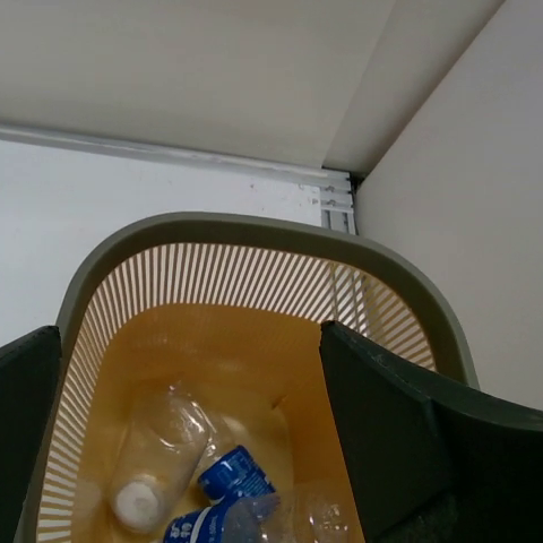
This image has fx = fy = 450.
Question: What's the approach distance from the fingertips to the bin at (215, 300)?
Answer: Roughly 5.3 in

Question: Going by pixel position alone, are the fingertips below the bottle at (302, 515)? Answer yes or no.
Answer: No

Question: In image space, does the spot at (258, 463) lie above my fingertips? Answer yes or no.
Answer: No

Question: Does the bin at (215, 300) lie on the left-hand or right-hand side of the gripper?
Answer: Right

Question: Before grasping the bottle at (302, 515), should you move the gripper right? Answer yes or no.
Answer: Yes

